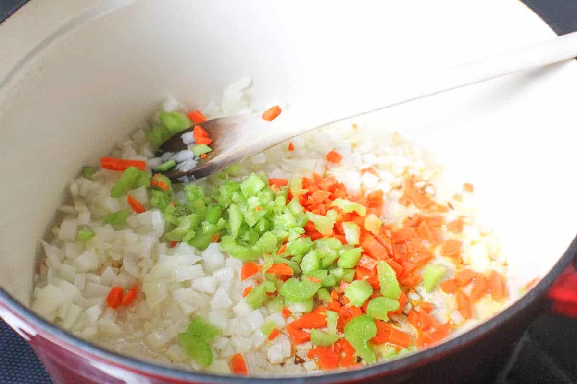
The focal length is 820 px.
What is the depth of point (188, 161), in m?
0.380
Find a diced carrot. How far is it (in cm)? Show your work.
Position in the image: (121, 163)
Endpoints: (100, 162), (145, 165)
Size in the image = √((145 − 100)² + (165 − 162)²) = 45 px
Actual size ≈ 2.1 cm
Depth = focal length × actual size ÷ size in the image = 820 × 2.1 ÷ 45 = 38.3 cm
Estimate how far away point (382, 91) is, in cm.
35.3
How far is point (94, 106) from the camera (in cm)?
36.8
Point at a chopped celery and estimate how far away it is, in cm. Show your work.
Position in the image: (361, 336)
Endpoints: (357, 316), (368, 363)
Size in the image = √((368 − 357)² + (363 − 316)²) = 48 px
Actual size ≈ 1.9 cm
Depth = focal length × actual size ÷ size in the image = 820 × 1.9 ÷ 48 = 32.5 cm
